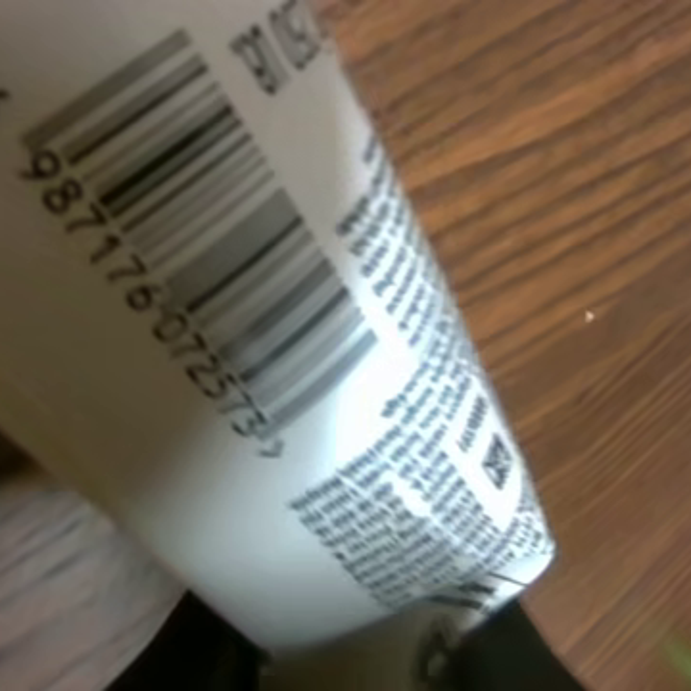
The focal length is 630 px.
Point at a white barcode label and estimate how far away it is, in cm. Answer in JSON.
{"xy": [150, 164], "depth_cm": 4.4}
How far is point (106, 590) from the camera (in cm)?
10.4
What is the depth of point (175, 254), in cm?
4.7
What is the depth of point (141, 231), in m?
0.046
